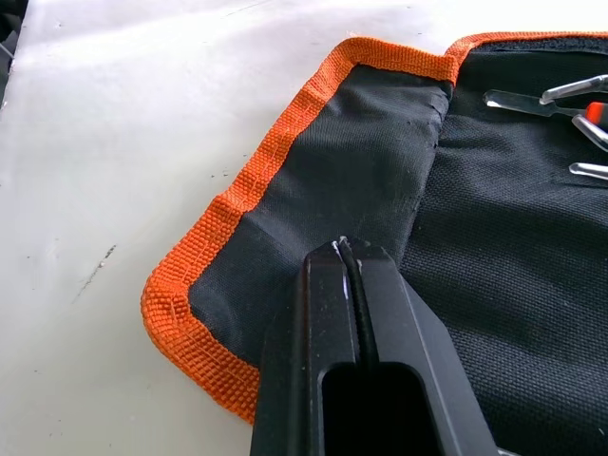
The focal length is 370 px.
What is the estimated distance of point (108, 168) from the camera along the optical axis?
0.128m

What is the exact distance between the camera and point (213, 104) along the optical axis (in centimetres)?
14.6

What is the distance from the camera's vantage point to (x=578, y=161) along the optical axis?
0.117 meters

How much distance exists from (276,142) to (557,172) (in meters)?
0.090

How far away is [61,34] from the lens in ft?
0.622

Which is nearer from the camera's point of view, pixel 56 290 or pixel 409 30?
pixel 56 290

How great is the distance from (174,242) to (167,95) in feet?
0.257

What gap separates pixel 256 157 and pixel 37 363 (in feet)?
0.263

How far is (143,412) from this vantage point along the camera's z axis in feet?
0.256

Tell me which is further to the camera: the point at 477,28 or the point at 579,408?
the point at 477,28

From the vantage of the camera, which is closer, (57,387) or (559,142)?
(57,387)

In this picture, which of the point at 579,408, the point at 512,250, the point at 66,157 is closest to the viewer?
the point at 579,408

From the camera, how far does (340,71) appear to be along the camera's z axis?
0.149 m

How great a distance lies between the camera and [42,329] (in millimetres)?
94

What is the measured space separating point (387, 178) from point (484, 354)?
0.177 ft

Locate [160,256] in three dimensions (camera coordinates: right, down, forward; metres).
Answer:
(-0.040, 0.009, 0.102)

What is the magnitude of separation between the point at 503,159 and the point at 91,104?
15.8 centimetres

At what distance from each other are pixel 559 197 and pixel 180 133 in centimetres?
12.7

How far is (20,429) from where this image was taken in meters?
0.079

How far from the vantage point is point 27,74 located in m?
0.169

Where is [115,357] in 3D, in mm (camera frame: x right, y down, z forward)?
(-45, 31, 87)

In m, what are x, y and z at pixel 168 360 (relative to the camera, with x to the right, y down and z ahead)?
(-0.031, 0.031, 0.085)

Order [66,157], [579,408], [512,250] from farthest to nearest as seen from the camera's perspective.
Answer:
[66,157]
[512,250]
[579,408]
